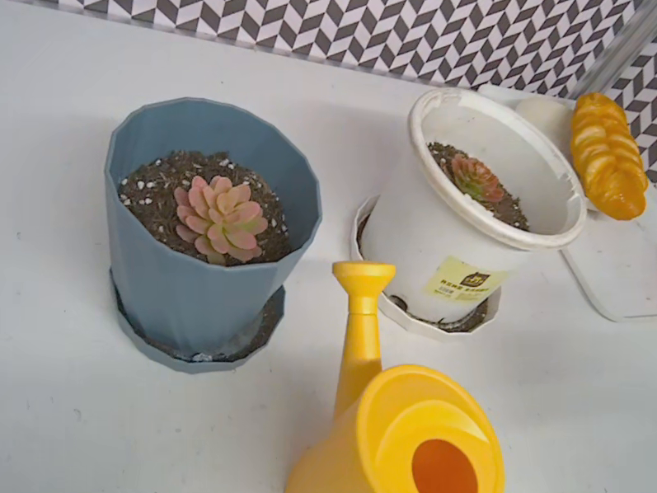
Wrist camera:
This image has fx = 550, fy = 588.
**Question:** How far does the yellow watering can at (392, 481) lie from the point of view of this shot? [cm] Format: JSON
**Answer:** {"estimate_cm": 28.4}

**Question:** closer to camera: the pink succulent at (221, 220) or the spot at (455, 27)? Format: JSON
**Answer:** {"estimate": "pink succulent at (221, 220)"}

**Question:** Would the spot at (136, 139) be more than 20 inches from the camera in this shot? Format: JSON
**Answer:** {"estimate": false}

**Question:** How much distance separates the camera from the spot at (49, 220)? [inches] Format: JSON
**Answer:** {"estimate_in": 16.9}

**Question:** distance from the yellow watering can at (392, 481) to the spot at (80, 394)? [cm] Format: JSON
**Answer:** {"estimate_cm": 21.8}

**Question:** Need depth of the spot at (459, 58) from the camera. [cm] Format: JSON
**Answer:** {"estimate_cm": 83.8}

